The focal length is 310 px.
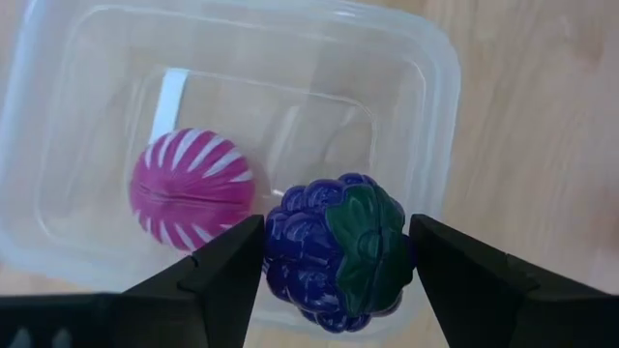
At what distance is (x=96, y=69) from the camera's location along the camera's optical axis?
17.7cm

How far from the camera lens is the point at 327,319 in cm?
9.1

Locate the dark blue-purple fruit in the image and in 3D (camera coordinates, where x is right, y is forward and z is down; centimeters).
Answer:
(337, 251), at (0.7, 9.0, 2.1)

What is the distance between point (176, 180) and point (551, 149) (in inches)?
7.40

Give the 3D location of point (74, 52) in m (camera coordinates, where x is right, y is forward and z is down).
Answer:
(-0.136, 0.178, -0.071)

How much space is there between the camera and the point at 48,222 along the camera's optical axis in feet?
0.575

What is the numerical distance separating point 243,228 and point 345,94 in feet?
0.342

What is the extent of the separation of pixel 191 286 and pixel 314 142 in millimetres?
118

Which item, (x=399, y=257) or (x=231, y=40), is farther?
(x=231, y=40)

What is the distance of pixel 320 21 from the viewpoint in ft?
0.560

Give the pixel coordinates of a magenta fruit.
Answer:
(191, 190)

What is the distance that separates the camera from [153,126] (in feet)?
0.569

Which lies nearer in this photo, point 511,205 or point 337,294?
point 337,294

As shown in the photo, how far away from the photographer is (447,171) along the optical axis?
0.539 ft

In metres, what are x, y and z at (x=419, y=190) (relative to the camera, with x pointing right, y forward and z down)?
(0.056, 0.165, 0.007)

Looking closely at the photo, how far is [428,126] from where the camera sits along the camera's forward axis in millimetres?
165

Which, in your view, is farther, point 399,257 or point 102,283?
point 102,283

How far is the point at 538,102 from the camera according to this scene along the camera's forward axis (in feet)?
0.535

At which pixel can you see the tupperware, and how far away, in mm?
(425,115), 166 mm

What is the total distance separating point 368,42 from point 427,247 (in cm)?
12.1
